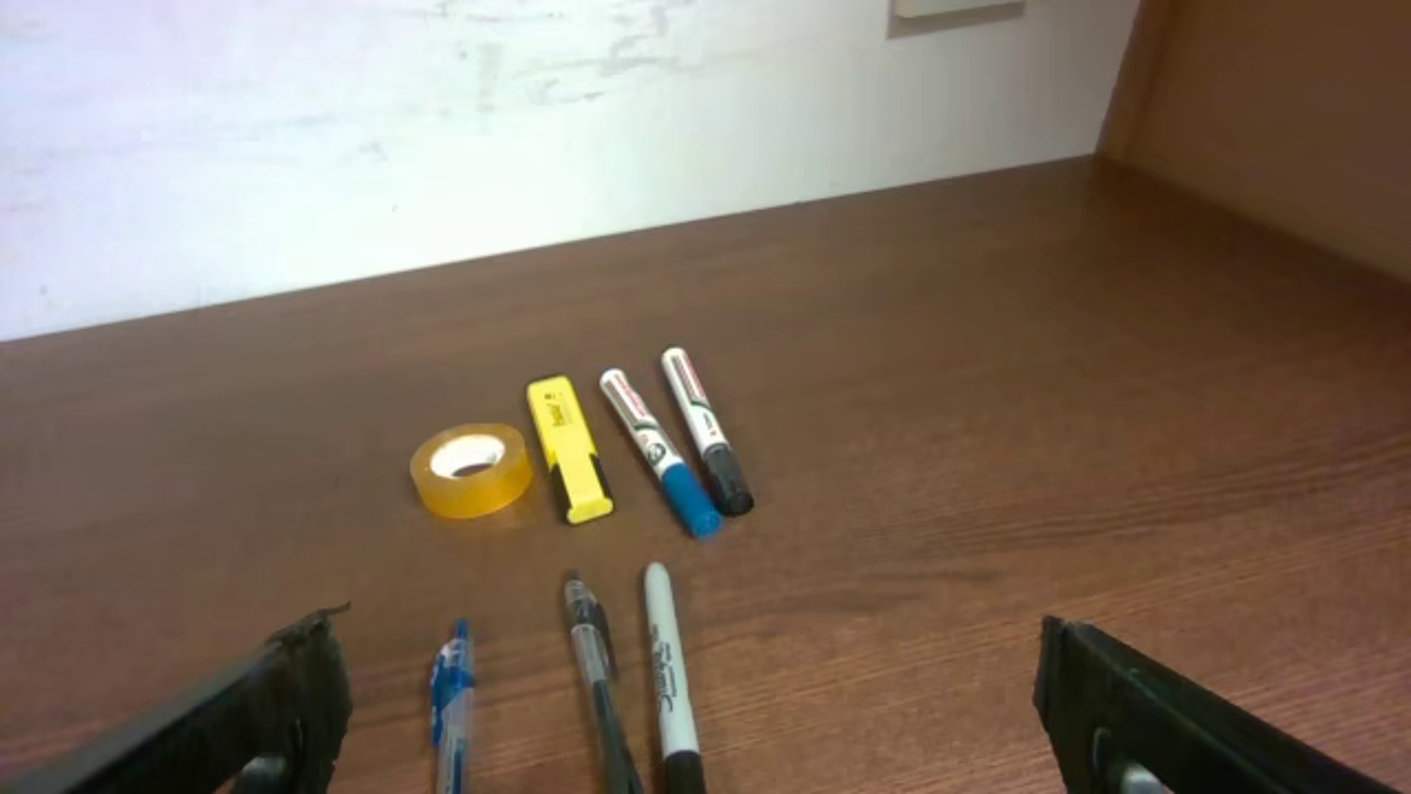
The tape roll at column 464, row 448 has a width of 5.4cm.
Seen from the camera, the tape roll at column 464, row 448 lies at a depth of 36.9cm.
